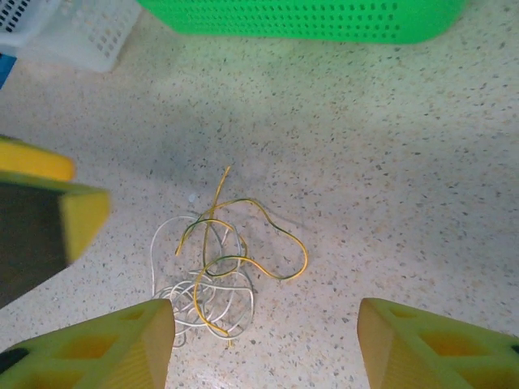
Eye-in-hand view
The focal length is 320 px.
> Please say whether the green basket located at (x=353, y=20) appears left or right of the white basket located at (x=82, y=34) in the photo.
right
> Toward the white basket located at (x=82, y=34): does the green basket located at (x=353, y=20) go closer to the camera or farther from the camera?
farther
